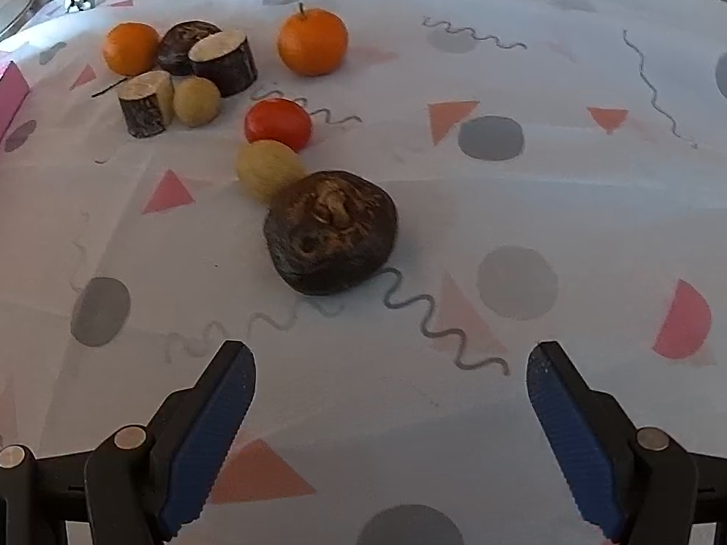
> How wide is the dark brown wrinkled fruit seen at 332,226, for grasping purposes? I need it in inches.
1.8 inches
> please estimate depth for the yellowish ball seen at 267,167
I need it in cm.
17.5 centimeters
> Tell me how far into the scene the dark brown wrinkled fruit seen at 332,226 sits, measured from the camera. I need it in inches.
5.9 inches
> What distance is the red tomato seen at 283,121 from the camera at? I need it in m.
0.191 meters
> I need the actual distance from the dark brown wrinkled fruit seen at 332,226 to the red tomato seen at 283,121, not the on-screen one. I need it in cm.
6.7 centimeters
